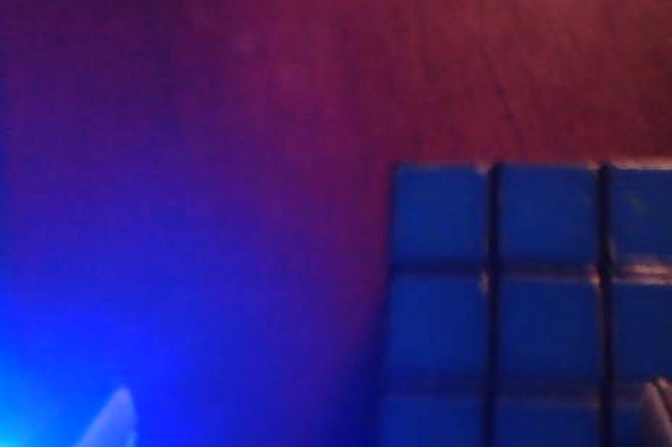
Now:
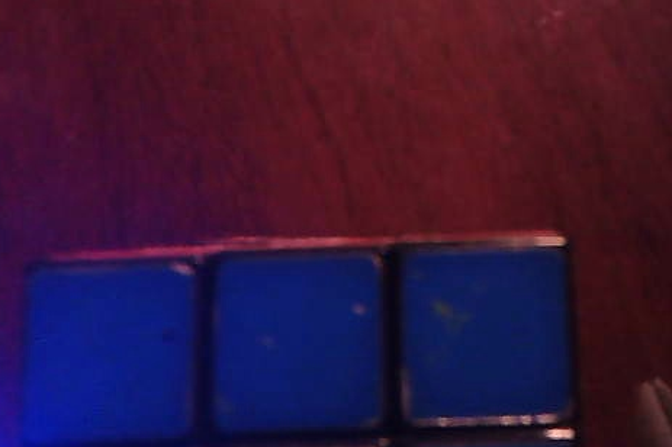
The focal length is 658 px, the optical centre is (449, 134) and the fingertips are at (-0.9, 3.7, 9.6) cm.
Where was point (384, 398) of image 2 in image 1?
[599, 248]
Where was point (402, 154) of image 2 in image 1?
[564, 131]
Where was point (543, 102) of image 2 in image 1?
[671, 99]
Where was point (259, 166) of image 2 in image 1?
[462, 136]
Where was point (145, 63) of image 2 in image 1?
[385, 62]
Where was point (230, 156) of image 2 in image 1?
[442, 128]
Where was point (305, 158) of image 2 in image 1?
[494, 133]
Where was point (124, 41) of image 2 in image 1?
[370, 46]
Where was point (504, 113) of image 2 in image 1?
[641, 106]
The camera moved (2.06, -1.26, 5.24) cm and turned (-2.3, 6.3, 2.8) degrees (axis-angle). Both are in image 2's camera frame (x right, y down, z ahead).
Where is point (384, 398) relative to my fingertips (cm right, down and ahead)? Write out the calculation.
Same point in image 1: (599, 248)
Lens distortion: small
Without the rotation = (599, 248) rotated by (2.3, -6.3, -2.8) degrees = (528, 214)
Disparity in y = 214 − 398 = -184 px
Pixels from centre = 214 − 134 = 80 px
Depth = (focal length × move down − pixels from centre × move ahead) / disparity = (658 × (-1.26) − 80 × 5.24) / (-184) = (-829.08 − 419.2) / (-184) = -1248.28 / (-184) = 6.8 cm
Right of the camera = (x − centre x) × depth / focal length = (384 − 449) × 6.8 / 658 = -0.7 cm
Down from the camera = (y − centre y) × depth / focal length = (398 − 134) × 6.8 / 658 = 2.7 cm
From the fingertips = (right, down, depth) − fingertips = (-0.7, 2.7, 6.8) − (-0.9, 3.7, 9.6) = (0.2, -1.0, -2.8) cm
Would the fingertips close on that exact spot? no
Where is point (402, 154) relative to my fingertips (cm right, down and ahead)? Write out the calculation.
Same point in image 1: (564, 131)
Lens distortion: small
Without the rotation = (564, 131) rotated by (2.3, -6.3, -2.8) degrees = (490, 101)
Disparity in x = 490 − 402 = 88 px
Pixels from centre = 490 − 449 = 41 px
Depth = (focal length × move right − pixels from centre × move ahead) / disparity = (658 × 2.06 − 41 × 5.24) / 88 = (1355.48 − 214.84) / 88 = 1140.64 / 88 = 13.0 cm
Right of the camera = (x − centre x) × depth / focal length = (402 − 449) × 13.0 / 658 = -0.9 cm
Down from the camera = (y − centre y) × depth / focal length = (154 − 134) × 13.0 / 658 = 0.4 cm
From the fingertips = (right, down, depth) − fingertips = (-0.9, 0.4, 13.0) − (-0.9, 3.7, 9.6) = (0.0, -3.3, 3.4) cm
Would the fingertips close on that exact spot? no
